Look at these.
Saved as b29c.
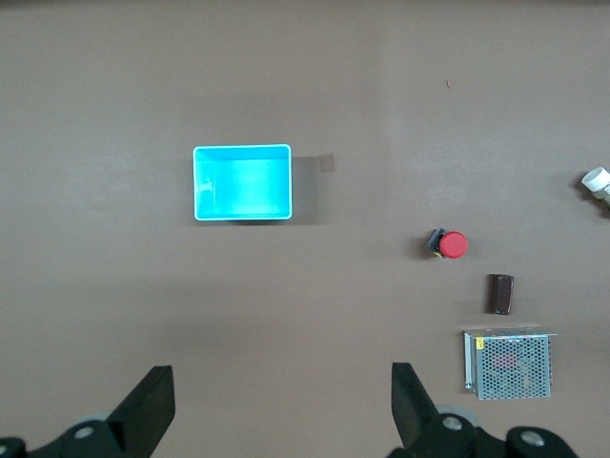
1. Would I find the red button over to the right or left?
Right
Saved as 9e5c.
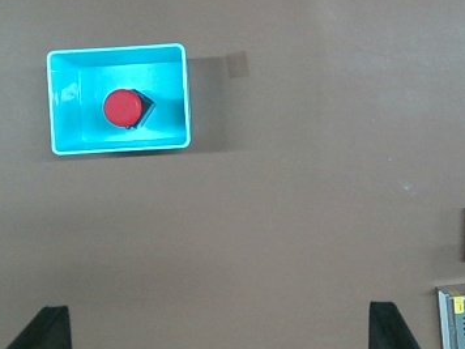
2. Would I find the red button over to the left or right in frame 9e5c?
Left
